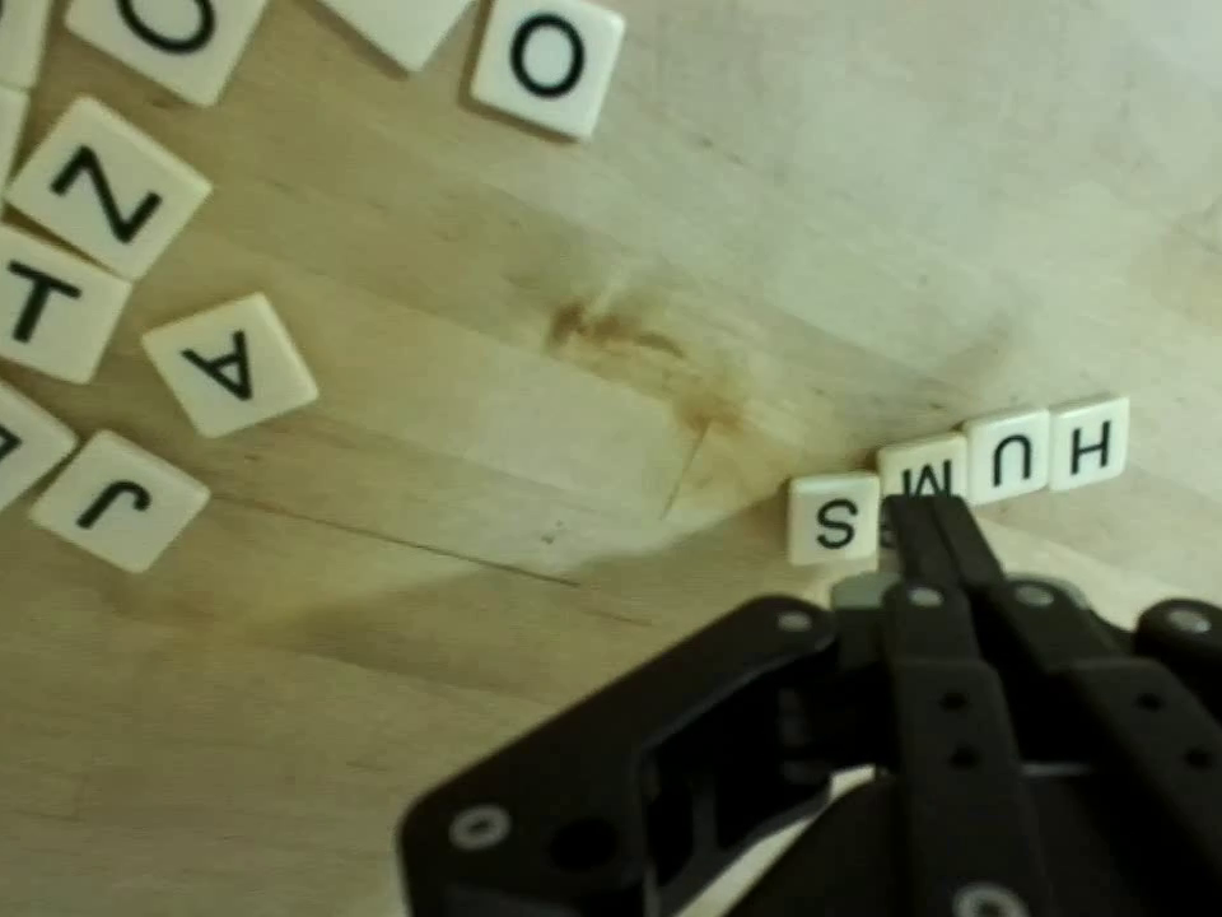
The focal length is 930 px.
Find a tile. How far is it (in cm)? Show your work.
Location: (107, 189)
Opposite edges: (69, 244), (147, 137)
Apparent span = sqrt((147 - 69)^2 + (244 - 137)^2) = 132 px
True span ≈ 1.9 cm
Distance = focal length * true span / apparent span = 930 * 1.9 / 132 = 13.4 cm
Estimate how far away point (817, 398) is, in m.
0.179
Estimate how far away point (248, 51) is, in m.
0.132
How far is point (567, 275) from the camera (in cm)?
15.7
